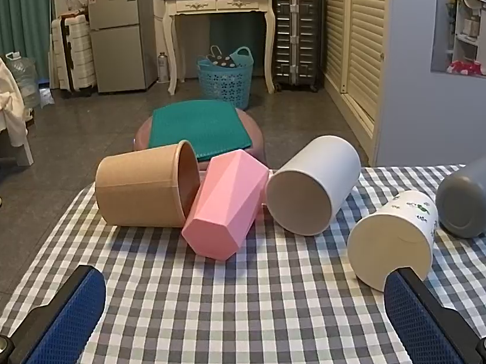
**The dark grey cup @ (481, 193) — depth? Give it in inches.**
I'd estimate 11.3 inches.

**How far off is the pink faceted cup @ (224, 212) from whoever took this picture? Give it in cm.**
Around 30.0 centimeters.

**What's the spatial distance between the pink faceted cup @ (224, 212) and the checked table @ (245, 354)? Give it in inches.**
4.7 inches

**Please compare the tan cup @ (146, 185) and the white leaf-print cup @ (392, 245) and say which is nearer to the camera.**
I'd say the white leaf-print cup.

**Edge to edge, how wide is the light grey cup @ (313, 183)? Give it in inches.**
roughly 2.6 inches

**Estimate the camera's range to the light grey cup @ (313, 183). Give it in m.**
About 0.313 meters from the camera.

